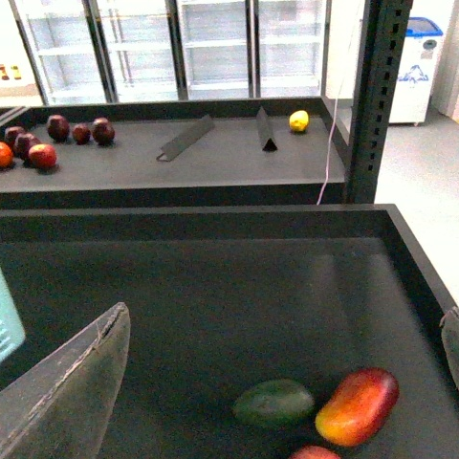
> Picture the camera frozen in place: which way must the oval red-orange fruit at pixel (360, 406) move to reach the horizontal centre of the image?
left
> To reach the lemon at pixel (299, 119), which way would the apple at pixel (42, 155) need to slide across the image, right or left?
right
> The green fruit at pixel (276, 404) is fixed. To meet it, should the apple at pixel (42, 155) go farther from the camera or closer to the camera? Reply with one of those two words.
closer
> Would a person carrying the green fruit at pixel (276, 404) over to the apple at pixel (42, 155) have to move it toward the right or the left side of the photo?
left
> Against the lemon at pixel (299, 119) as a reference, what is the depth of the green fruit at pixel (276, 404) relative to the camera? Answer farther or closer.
closer
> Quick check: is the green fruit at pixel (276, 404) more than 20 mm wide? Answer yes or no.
yes
